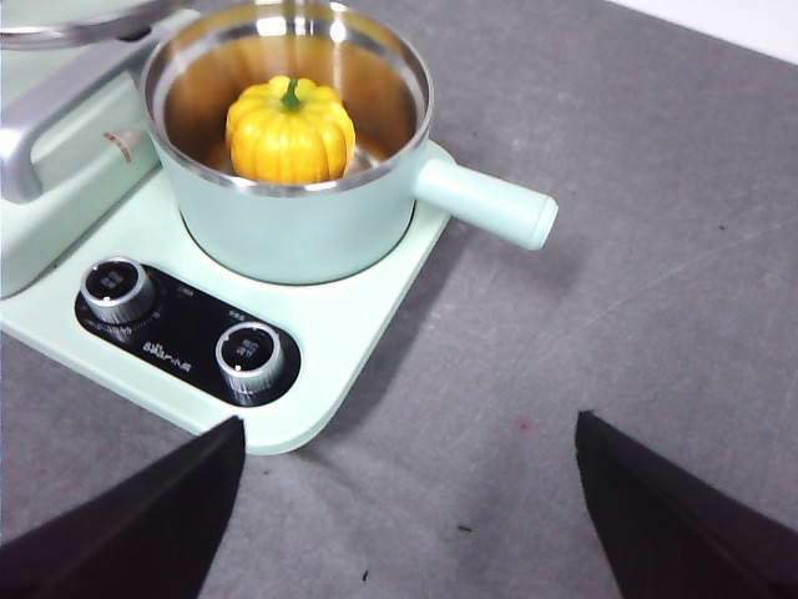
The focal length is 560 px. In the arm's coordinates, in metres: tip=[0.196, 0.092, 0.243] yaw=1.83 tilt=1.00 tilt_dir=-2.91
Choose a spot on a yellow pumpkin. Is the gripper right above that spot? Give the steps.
Yellow pumpkin: pixel (289, 134)
Where the gripper would land: below the picture
Offset right in the picture ≈ -0.068 m
Offset up in the picture ≈ 0.231 m
Picture right, in the arm's axes = (cos(yaw), sin(yaw)) = (cos(1.83), sin(1.83)) = (-0.256, 0.967)
Picture up, in the arm's axes = (-sin(yaw), cos(yaw)) = (-0.967, -0.256)
Move = offset right × picture right + offset up × picture up = -0.068 × (-0.256, 0.967) + 0.231 × (-0.967, -0.256) = (-0.206, -0.125) m
New position = tip + move = (0.196, 0.092) + (-0.206, -0.125) = (-0.010, -0.033) m
Length of the move = √((-0.206)² + (-0.125)²) = 0.241 m
Lined up (within 0.02 m)? 0.241 ≥ 0.02, so no
